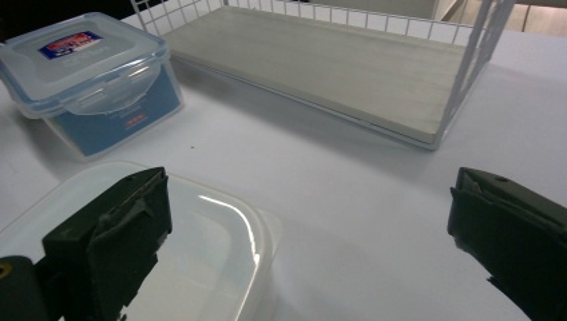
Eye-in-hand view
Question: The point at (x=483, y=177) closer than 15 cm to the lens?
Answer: yes

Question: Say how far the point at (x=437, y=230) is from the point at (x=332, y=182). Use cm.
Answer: Somewhere around 7.5 cm.

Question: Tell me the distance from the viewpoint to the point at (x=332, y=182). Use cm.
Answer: Around 21.7 cm.

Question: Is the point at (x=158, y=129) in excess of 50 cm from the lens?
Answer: no

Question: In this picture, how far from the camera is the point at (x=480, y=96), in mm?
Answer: 264 mm, roughly.

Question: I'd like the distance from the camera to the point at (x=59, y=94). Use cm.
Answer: I'd estimate 21.8 cm.

